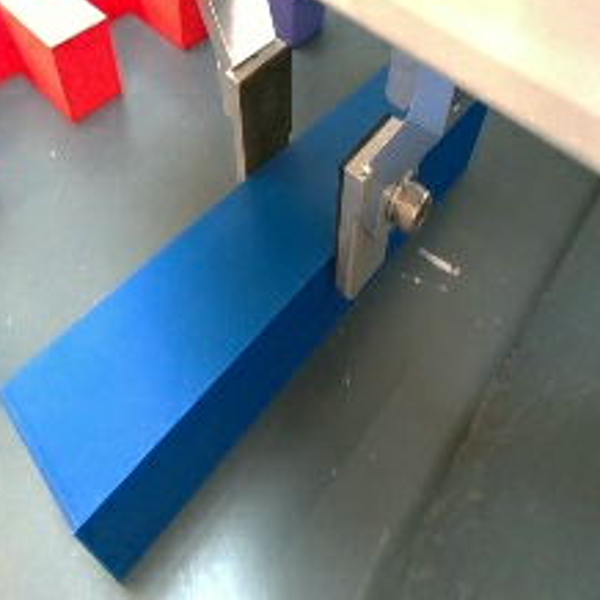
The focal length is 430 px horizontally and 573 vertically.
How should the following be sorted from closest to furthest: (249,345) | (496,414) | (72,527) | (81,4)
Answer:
(72,527) → (249,345) → (496,414) → (81,4)

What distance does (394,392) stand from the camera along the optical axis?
0.15 metres

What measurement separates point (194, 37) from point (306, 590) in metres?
0.23

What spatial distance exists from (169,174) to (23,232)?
0.06 m

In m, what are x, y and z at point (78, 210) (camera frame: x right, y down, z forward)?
(-0.097, -0.029, 0.184)

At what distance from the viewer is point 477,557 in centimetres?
10.7

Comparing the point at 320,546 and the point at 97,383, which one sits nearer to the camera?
the point at 97,383

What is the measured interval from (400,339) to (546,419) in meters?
0.05

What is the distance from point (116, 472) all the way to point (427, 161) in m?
0.13

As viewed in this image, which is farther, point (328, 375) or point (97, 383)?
point (328, 375)

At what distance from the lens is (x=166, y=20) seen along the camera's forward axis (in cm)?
24.6

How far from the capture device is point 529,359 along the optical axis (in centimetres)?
14.7

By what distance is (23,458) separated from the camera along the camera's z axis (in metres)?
0.13

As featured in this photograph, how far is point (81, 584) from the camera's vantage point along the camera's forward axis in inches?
4.59

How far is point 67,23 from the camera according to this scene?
198 millimetres

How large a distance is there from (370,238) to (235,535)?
0.08 m

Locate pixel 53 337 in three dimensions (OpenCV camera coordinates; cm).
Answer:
(-9.1, 1.0, 15.4)

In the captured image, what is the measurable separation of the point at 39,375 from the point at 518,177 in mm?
213

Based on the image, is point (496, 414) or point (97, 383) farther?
point (496, 414)

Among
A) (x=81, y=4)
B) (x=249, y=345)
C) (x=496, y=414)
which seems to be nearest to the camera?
(x=249, y=345)

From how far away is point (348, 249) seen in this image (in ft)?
0.39

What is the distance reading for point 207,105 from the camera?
0.23 m

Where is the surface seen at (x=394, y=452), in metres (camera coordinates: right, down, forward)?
(0.031, 0.038, 0.143)
